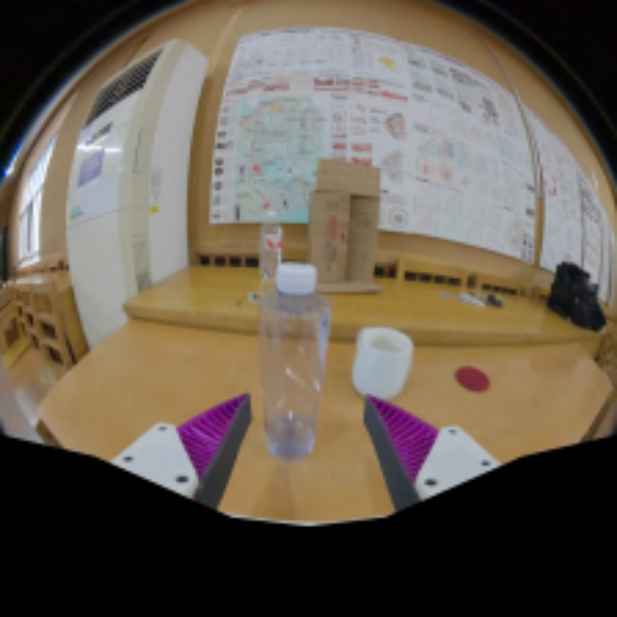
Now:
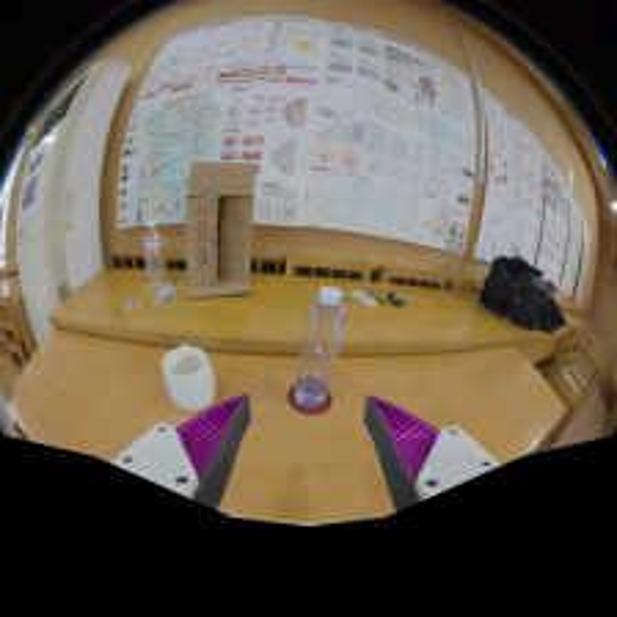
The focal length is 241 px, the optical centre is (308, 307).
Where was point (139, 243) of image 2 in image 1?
[236, 241]
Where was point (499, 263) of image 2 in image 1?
[561, 268]
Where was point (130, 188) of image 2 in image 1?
[226, 183]
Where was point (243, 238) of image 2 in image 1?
[369, 238]
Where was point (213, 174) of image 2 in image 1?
[342, 172]
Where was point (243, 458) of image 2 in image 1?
hidden
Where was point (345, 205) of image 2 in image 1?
[446, 214]
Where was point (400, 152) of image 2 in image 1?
[482, 169]
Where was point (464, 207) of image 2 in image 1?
[530, 219]
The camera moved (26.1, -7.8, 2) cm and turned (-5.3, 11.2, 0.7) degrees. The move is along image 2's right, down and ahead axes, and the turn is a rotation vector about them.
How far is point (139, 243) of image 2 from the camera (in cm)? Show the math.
Match in image 1: (236, 241)
Lens distortion: too large to triangulate
Depth by eye ≈ 84.8 cm
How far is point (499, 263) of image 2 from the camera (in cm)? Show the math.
Match in image 1: (561, 268)
Lens distortion: too large to triangulate
Depth by eye ≈ 83.0 cm
